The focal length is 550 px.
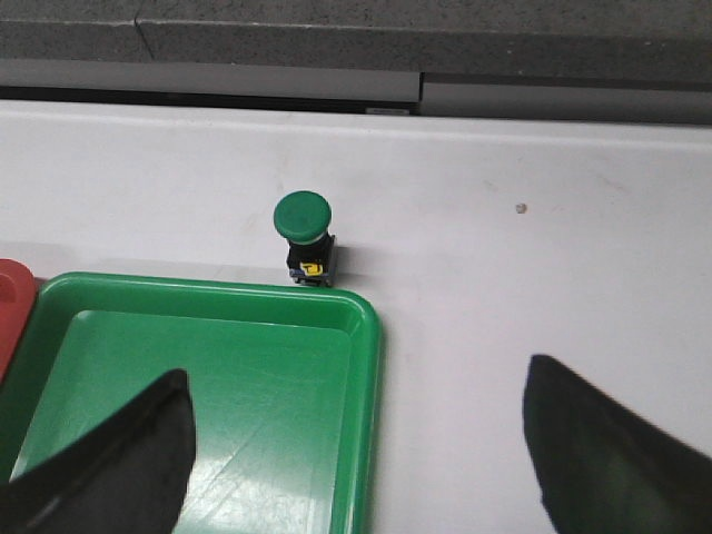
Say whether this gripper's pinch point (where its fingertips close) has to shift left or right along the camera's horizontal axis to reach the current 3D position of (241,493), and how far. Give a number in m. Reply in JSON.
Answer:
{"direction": "left", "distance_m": 0.072}

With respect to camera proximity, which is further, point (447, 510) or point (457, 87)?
point (457, 87)

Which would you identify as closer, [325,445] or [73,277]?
[325,445]

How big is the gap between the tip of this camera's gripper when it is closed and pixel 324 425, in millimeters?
260

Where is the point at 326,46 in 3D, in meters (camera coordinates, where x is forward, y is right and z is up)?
(0.427, -0.020, 0.161)

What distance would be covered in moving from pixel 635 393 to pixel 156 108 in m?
0.46

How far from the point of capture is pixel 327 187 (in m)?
0.46

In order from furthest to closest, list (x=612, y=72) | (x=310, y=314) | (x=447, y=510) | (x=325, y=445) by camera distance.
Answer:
(x=612, y=72), (x=310, y=314), (x=325, y=445), (x=447, y=510)

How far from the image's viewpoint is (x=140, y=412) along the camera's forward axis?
0.09 metres

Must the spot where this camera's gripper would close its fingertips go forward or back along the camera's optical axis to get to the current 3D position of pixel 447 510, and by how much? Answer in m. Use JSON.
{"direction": "forward", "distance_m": 0.218}

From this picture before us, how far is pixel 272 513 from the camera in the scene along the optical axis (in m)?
0.34

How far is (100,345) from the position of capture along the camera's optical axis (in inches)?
15.72

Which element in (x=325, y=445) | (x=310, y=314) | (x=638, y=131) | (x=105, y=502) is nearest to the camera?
(x=105, y=502)

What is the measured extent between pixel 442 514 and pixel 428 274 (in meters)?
0.16

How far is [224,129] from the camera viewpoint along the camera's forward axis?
49.9 centimetres

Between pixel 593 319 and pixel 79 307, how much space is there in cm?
37.3

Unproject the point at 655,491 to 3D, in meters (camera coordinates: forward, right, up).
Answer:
(0.068, 0.037, -0.029)

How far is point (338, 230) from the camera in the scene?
43.7 centimetres

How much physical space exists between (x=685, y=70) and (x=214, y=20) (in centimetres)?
35.4

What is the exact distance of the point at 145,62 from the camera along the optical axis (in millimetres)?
464

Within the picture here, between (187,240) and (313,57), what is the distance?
177 millimetres

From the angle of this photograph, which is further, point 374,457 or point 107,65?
point 107,65

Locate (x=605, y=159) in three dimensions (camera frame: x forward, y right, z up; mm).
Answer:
(456, 209, 78)

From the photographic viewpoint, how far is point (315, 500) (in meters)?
0.34

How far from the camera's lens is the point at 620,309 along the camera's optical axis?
39.2 centimetres

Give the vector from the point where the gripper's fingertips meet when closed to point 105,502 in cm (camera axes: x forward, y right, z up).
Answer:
(-4.0, -3.7, -0.2)

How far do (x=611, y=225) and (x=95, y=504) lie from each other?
0.43 metres
